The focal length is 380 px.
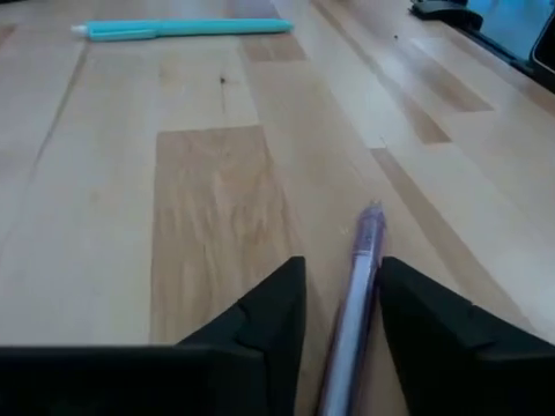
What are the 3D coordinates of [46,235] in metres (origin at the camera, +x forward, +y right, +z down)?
(0.129, -0.075, 0.009)

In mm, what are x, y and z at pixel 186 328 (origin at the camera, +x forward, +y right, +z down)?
(104, -24, 33)

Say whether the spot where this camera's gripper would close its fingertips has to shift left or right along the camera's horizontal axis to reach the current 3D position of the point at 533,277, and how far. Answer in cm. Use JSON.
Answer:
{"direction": "right", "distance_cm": 6.3}

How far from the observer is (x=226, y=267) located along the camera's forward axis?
0.389 feet

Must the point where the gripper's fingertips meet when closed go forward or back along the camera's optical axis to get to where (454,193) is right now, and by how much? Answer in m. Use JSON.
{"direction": "forward", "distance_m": 0.036}

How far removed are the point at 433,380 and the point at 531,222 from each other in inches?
3.79

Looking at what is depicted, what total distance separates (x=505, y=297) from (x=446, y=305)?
0.052 m

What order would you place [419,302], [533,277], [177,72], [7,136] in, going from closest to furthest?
[419,302] < [533,277] < [7,136] < [177,72]

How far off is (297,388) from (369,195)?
7.8cm

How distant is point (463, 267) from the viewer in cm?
11.7

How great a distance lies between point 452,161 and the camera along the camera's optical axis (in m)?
0.160

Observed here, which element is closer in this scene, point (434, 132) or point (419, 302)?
point (419, 302)

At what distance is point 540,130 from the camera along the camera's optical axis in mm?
182

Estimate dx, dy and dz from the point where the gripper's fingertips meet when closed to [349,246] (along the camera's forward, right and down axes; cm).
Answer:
(1.5, 0.4, -0.7)

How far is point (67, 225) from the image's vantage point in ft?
0.433

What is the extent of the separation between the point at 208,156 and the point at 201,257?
54mm

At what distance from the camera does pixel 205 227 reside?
130 millimetres

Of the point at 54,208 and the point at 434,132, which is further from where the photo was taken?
the point at 434,132

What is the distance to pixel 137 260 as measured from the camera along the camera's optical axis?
12.1 centimetres

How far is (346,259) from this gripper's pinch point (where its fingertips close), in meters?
0.012

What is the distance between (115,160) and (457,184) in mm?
140

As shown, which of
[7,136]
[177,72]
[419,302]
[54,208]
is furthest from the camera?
[177,72]

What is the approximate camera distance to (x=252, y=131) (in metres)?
0.174

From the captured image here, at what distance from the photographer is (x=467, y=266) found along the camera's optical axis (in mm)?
117

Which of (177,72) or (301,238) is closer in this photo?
(301,238)

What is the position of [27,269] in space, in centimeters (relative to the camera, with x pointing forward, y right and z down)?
(11.9, -7.5, 1.9)

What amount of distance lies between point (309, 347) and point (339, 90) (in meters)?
0.152
